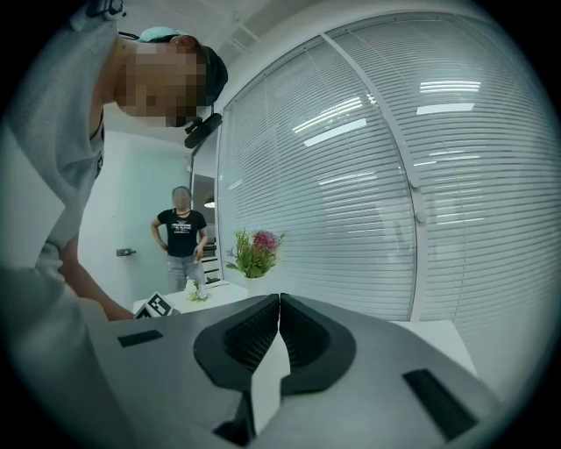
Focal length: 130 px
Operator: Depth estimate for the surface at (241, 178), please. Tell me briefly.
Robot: The camera is 81.5 centimeters from the surface at (241, 178).
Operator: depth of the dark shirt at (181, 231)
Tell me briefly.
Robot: I'd say 106.7 centimeters.
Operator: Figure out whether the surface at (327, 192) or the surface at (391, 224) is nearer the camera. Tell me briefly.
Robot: The surface at (391, 224), I think.
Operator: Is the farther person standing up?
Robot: Yes, they are standing.
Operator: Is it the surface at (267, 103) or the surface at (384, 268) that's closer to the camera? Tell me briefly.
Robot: The surface at (384, 268) is closer to the camera.
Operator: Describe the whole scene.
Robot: A wide fisheye view shows a bright indoor room, with dark gripper jaws in the foreground. Someone in a light top leans in on the left, and another person in a dark T-shirt stands farther back with hands on hips. A potted plant sits on a white surface near the middle, and the right side is filled by a partition with horizontal slats.
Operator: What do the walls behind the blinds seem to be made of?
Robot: They seem to be made of glass panels.
